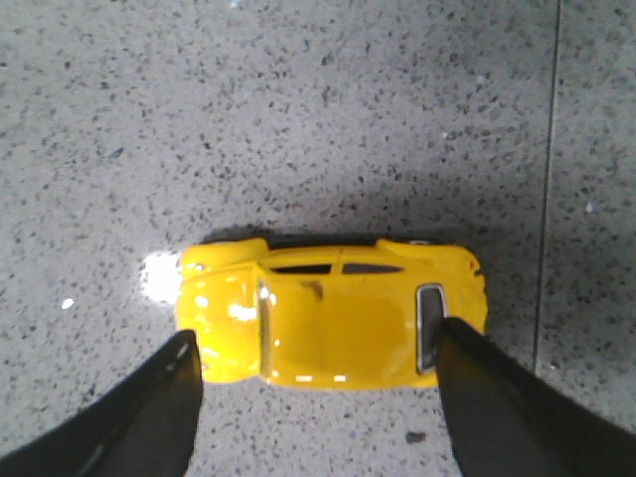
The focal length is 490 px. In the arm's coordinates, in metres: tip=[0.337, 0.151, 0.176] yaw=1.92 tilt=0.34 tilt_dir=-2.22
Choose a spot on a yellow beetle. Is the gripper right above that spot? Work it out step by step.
Yellow beetle: pixel (334, 317)
Spot straight below the gripper: (343, 329)
Gap right in the image ≈ -0.003 m
Gap up in the image ≈ 0.003 m
Image right, in the arm's axes = (cos(yaw), sin(yaw)) = (cos(1.92), sin(1.92)) = (-0.342, 0.940)
Image up, in the arm's axes = (-sin(yaw), cos(yaw)) = (-0.940, -0.342)
Move = gap right · image right + gap up · image up = -0.003 · (-0.342, 0.940) + 0.003 · (-0.940, -0.342) = (-0.002, -0.004) m
New position = tip + move = (0.337, 0.151) + (-0.002, -0.004) = (0.335, 0.147) m
Length of the move = √((-0.002)² + (-0.004)²) = 0.004 m
Lined up (within 0.02 m)? 0.004 < 0.02, so yes
